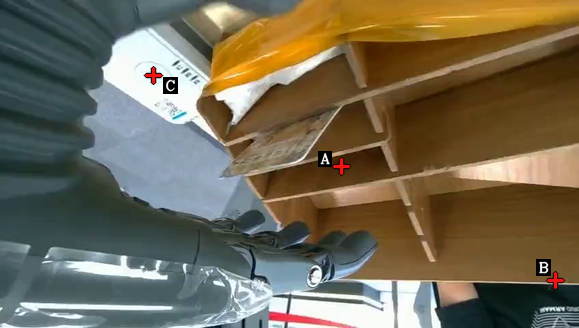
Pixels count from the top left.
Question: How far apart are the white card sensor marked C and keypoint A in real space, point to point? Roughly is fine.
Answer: about 16 centimetres

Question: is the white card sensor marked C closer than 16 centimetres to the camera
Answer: no

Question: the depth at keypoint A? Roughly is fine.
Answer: about 19 centimetres

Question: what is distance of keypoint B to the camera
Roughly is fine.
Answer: about 16 centimetres

